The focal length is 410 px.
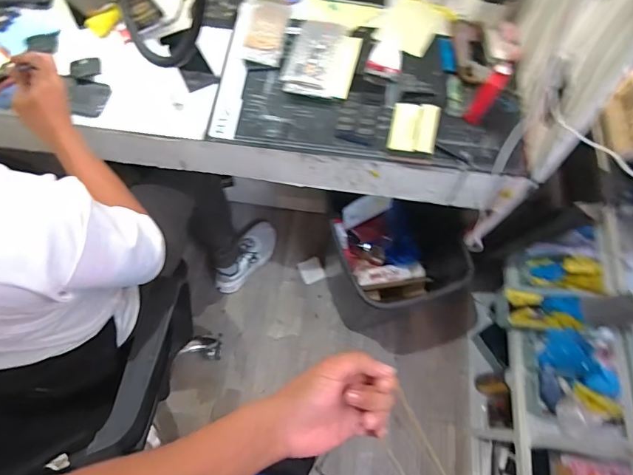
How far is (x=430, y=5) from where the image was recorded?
88.3 cm

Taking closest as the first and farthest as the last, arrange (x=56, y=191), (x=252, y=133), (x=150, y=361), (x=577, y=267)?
1. (x=56, y=191)
2. (x=150, y=361)
3. (x=252, y=133)
4. (x=577, y=267)

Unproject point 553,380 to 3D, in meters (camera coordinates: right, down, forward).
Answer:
(0.552, 0.335, 1.013)

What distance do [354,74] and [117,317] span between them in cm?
65.3

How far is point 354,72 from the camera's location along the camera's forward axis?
79.2cm

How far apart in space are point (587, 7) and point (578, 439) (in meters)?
0.886

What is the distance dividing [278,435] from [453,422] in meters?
1.106

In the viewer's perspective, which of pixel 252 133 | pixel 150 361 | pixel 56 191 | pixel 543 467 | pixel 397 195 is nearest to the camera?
pixel 56 191

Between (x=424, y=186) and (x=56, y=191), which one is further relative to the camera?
(x=424, y=186)

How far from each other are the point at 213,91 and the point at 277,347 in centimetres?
88.2

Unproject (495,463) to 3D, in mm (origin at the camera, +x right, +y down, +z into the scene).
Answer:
(501, 635, 1208)

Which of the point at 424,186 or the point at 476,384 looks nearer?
the point at 424,186

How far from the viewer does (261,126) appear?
76.1 cm

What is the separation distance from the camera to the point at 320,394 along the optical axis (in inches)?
15.72

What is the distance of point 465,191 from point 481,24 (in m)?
0.355

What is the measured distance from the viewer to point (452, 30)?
0.859 m

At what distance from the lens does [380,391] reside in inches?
16.25

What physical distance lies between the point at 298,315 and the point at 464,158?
2.729 feet

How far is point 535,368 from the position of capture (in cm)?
102.7

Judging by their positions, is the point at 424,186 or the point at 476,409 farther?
the point at 476,409

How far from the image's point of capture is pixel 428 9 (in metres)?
0.881

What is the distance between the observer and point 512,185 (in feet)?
2.485

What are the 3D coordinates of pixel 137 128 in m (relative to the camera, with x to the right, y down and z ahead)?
(-0.328, -0.198, 0.735)
